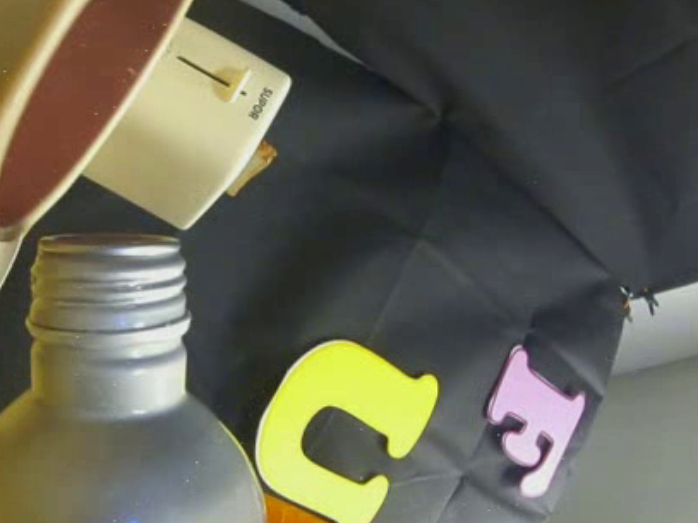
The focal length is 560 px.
Give an estimate of the distance between the surface at x=465, y=60 and the surface at x=397, y=314. approx. 0.543 m
Answer this for the image: the surface at x=397, y=314 closer to the camera than the surface at x=139, y=400? Write 1 for yes and 0 for no. 0
From the camera, how far is the surface at x=551, y=259? approx. 1.293 m
If I'm looking through this camera, how far away is the surface at x=175, y=415? approx. 0.095 m
When you look at this photo, can you tell me which of the two, the surface at x=465, y=60 or the surface at x=196, y=232, is positioned farther away from the camera that took it? the surface at x=465, y=60
The surface at x=448, y=504: less than 2 m from camera? Write 1 for yes and 0 for no. 1
